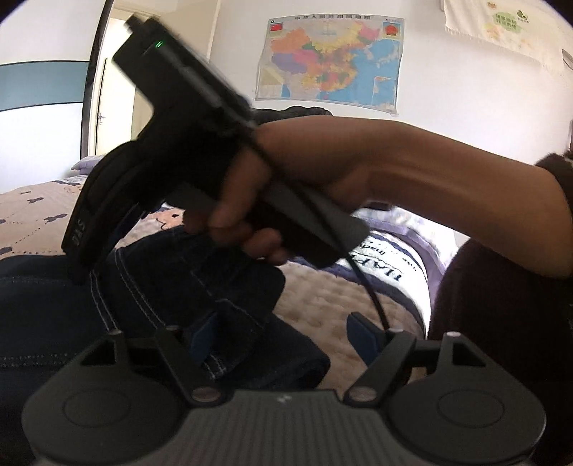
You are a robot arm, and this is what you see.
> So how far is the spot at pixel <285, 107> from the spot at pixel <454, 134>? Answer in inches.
I get 44.9 in.
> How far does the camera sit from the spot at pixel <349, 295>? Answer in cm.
27.9 cm.
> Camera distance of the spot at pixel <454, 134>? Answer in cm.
The spot at pixel <454, 134> sits about 126.1 cm away.
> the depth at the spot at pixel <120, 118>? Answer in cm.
Depth: 233.9 cm.
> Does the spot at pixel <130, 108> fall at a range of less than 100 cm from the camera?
no
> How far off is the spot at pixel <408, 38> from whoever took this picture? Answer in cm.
It's roughly 114.8 cm from the lens.
